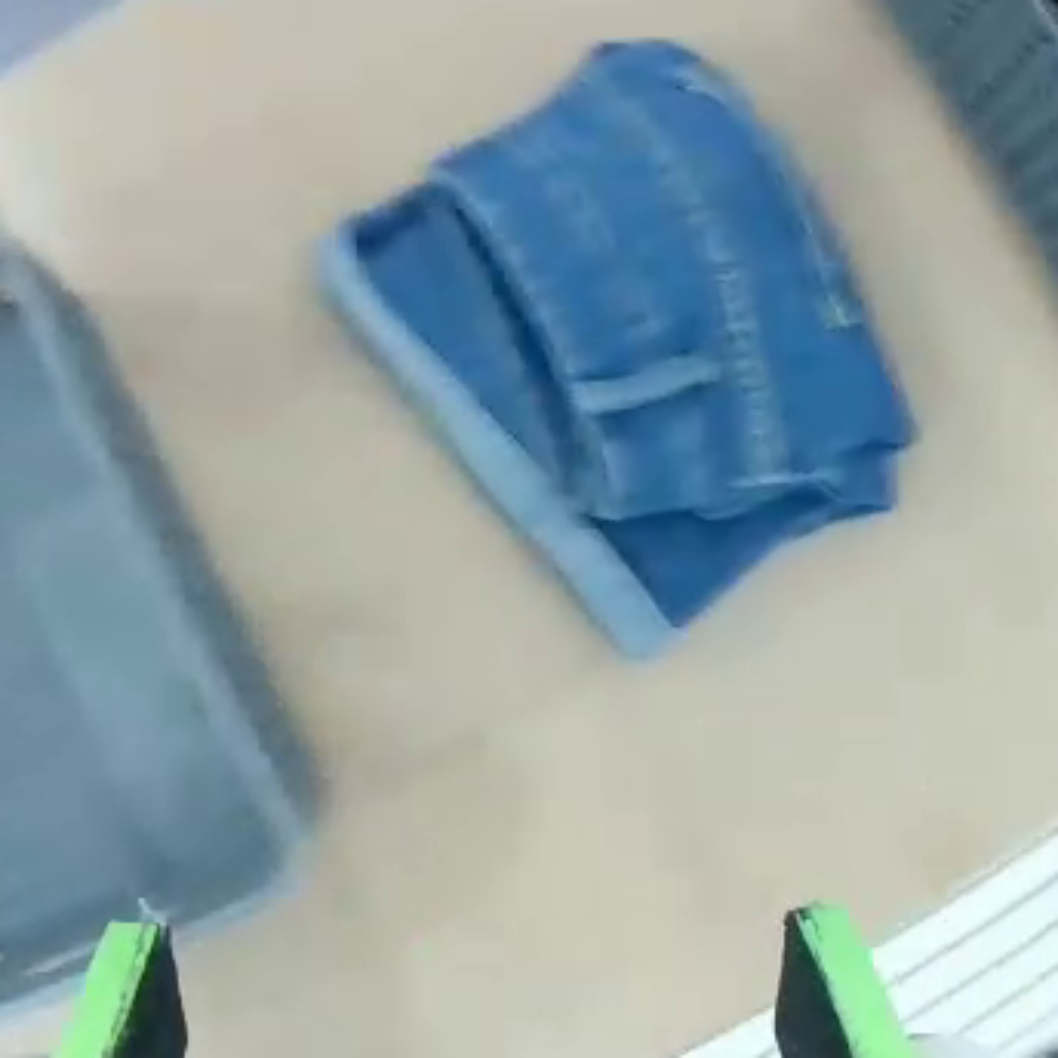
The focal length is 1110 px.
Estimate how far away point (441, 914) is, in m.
0.507
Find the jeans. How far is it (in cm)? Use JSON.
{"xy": [641, 336], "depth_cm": 42.9}
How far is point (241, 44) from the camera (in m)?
0.510
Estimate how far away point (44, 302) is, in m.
0.407
